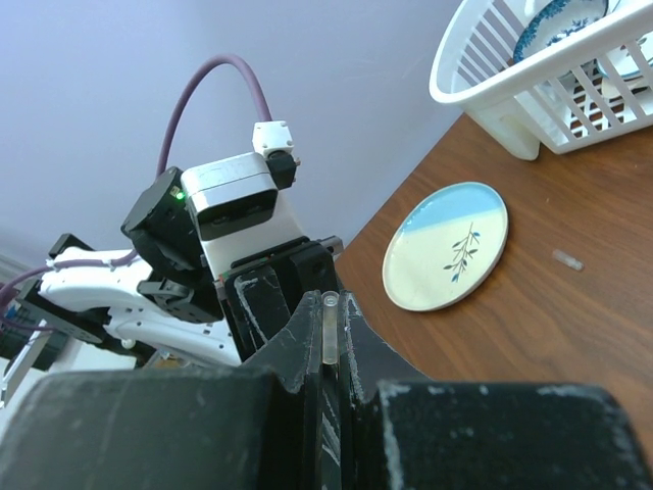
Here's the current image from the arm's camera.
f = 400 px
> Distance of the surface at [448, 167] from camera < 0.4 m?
no
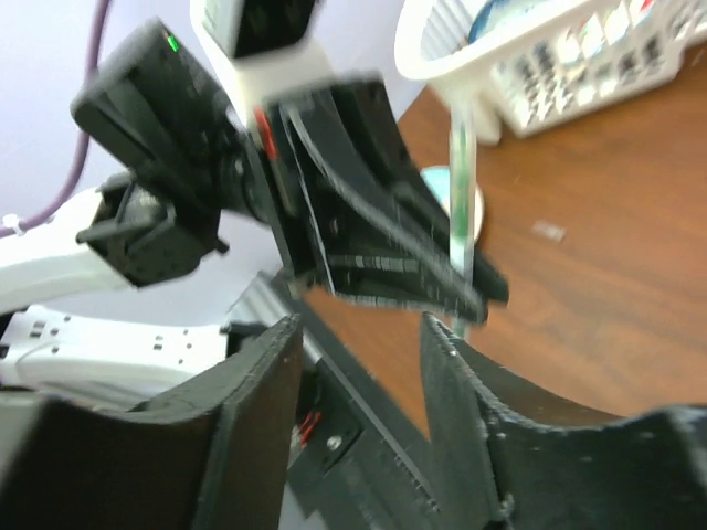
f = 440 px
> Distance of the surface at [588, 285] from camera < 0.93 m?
yes
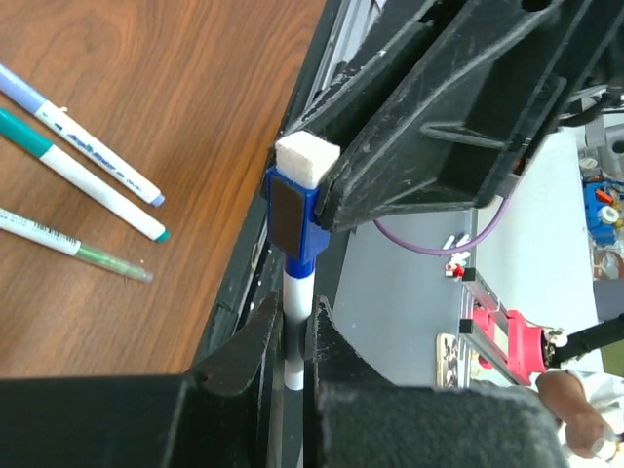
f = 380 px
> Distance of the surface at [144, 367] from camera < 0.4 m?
yes
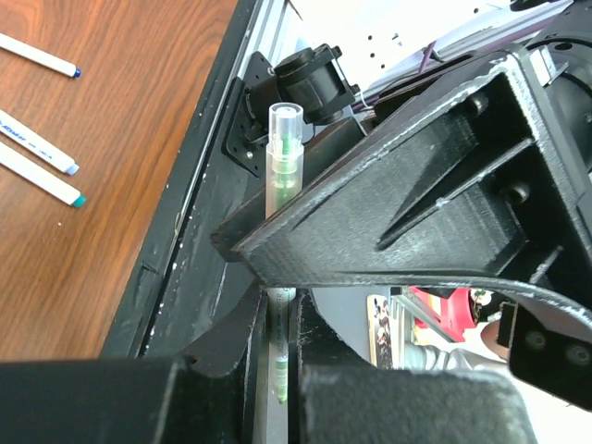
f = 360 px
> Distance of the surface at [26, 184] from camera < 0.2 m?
no
